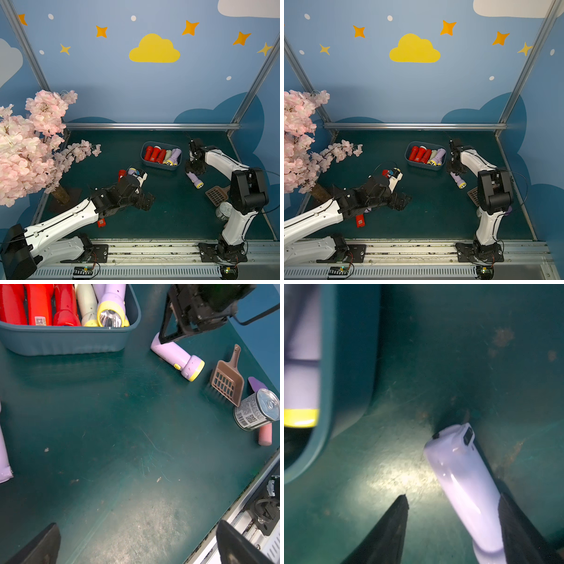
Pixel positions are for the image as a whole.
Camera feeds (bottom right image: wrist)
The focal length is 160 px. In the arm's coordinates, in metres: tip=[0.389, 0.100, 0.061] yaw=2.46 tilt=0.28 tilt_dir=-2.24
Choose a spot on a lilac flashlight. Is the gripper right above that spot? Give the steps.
Lilac flashlight: pixel (464, 477)
Spot straight below the gripper: (454, 491)
Offset right in the image: about 0.007 m
Offset up in the image: about 0.009 m
Image right, in the arm's axes = (cos(yaw), sin(yaw)) = (cos(2.46), sin(2.46)) = (-0.777, 0.630)
Image up, in the arm's axes = (-sin(yaw), cos(yaw)) = (-0.630, -0.777)
Move = offset right * image right + offset up * image up = 0.007 * (-0.777, 0.630) + 0.009 * (-0.630, -0.777) = (-0.011, -0.003) m
New position = tip + move = (0.389, 0.100) + (-0.011, -0.003) = (0.378, 0.097) m
Distance to move = sqrt((-0.011)^2 + (-0.003)^2) = 0.011 m
Lined up (within 0.02 m)? 0.011 < 0.02, so yes
